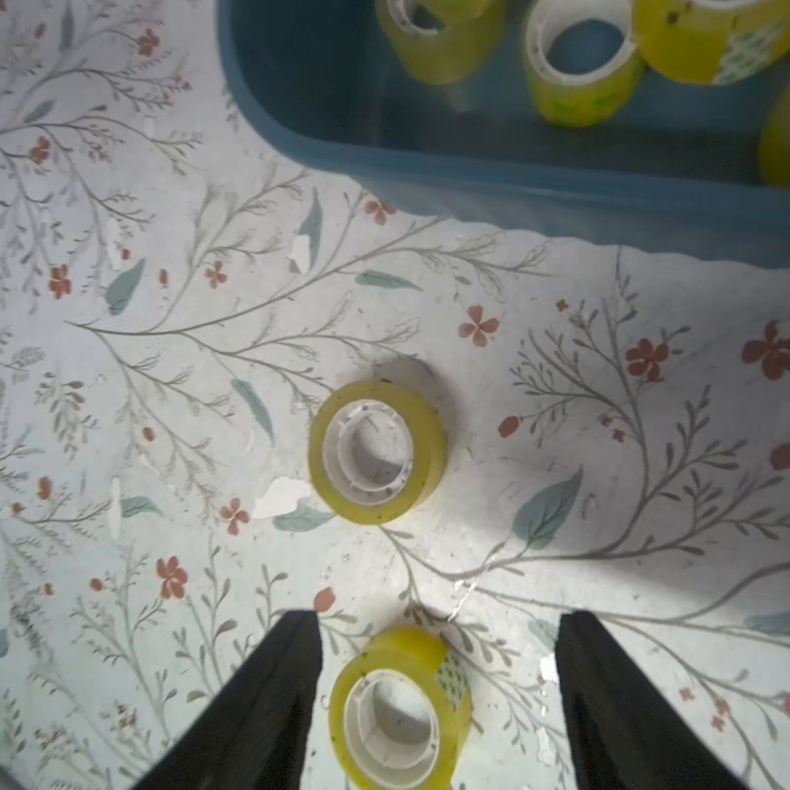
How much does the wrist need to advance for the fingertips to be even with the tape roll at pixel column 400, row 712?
0.037 m
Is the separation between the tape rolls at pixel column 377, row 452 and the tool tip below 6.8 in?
yes
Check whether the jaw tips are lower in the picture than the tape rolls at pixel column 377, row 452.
yes
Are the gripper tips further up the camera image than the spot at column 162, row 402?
no
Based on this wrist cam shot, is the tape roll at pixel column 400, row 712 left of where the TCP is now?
yes
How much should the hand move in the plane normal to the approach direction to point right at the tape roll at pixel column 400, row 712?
0.014 m to the left, 0.092 m down
